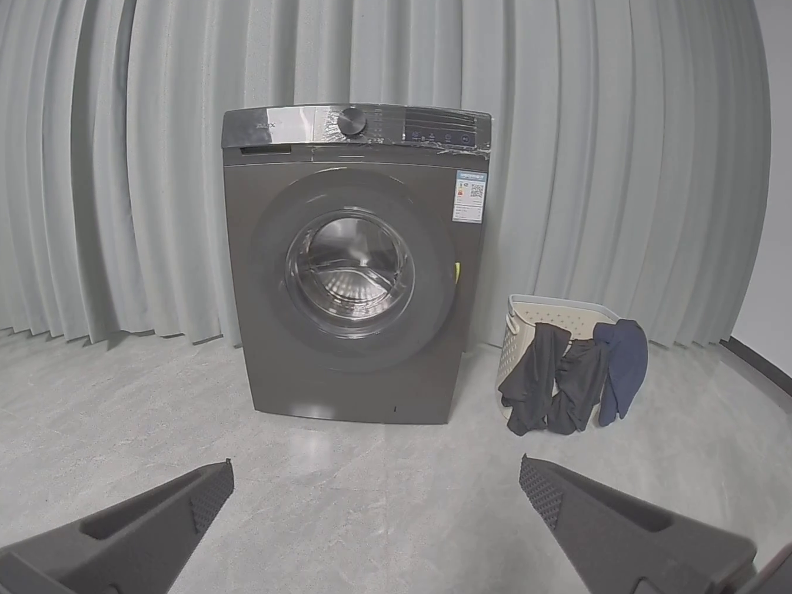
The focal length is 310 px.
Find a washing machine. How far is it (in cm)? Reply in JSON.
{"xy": [353, 206], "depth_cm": 62.6}
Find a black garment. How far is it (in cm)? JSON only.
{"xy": [525, 388], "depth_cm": 77.7}
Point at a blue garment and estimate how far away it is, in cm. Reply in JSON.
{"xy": [624, 338], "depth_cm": 70.9}
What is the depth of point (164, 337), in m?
1.315
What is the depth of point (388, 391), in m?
0.830
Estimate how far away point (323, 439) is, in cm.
83.6
